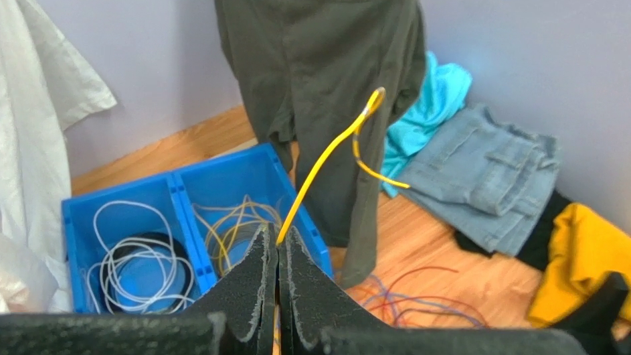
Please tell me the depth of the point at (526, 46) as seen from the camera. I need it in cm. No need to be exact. 72
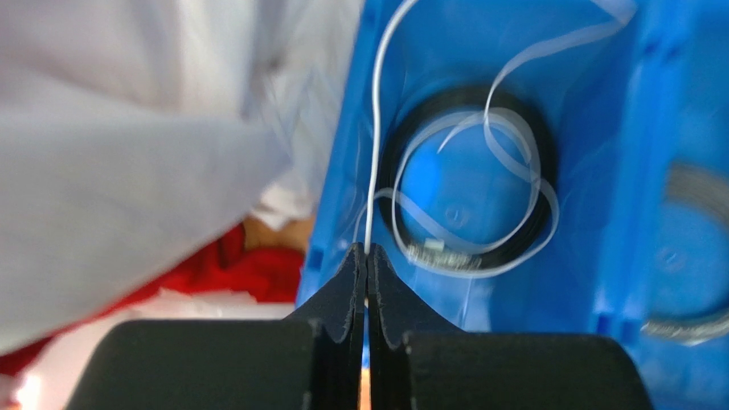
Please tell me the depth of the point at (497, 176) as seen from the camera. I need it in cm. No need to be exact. 28
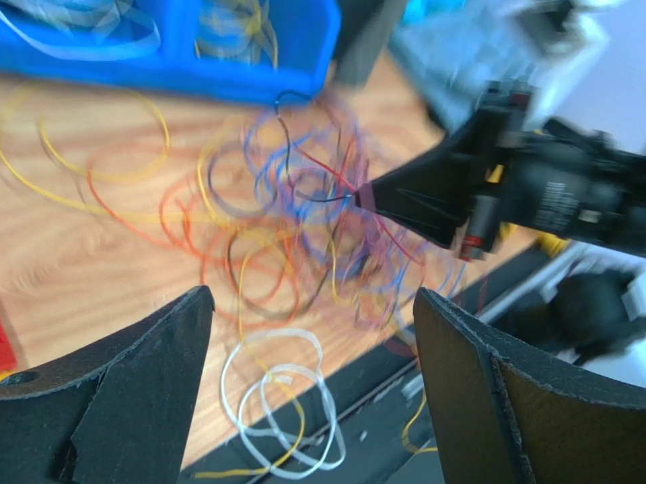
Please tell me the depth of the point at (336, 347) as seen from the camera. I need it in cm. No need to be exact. 41
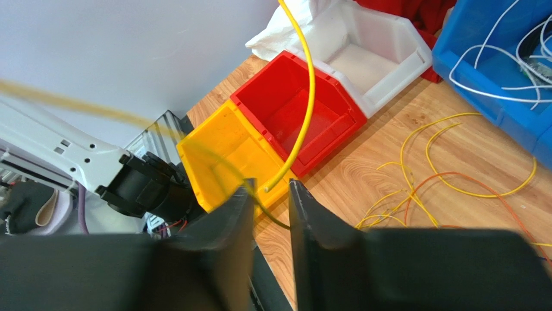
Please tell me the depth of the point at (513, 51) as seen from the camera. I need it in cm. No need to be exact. 33
